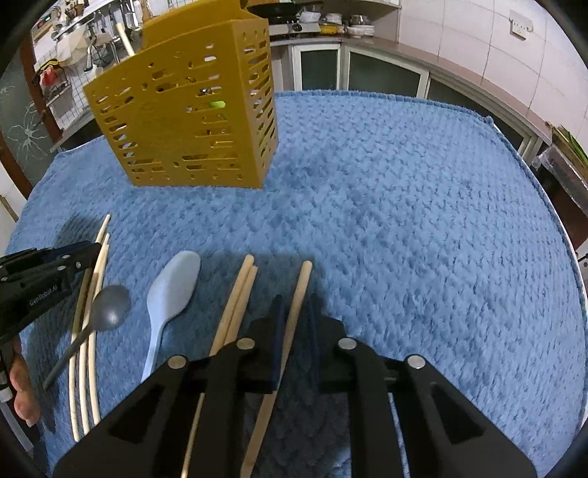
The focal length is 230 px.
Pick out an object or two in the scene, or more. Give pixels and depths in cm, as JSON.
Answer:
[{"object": "blue fleece cloth", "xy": [404, 220], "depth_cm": 15.4}]

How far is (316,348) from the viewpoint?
0.258 ft

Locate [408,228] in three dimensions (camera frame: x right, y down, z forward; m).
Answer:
(0.083, -0.010, 0.151)

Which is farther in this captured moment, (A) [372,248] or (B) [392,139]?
(B) [392,139]

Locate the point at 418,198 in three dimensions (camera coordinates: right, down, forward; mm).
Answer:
(103, -36, 167)

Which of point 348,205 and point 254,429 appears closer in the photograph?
point 254,429

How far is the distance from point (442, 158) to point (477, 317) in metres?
0.173

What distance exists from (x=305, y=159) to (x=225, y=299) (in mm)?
138

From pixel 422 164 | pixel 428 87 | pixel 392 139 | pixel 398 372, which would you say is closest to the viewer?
pixel 398 372

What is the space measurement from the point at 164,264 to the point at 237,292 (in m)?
0.063

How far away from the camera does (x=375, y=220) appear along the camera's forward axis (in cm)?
15.7

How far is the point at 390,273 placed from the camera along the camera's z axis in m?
0.133

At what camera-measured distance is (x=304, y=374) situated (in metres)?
0.104

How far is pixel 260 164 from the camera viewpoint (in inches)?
6.56

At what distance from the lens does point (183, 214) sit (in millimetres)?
167

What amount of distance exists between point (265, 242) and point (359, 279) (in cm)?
6.5

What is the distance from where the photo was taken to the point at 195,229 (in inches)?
6.20

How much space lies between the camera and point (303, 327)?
119mm
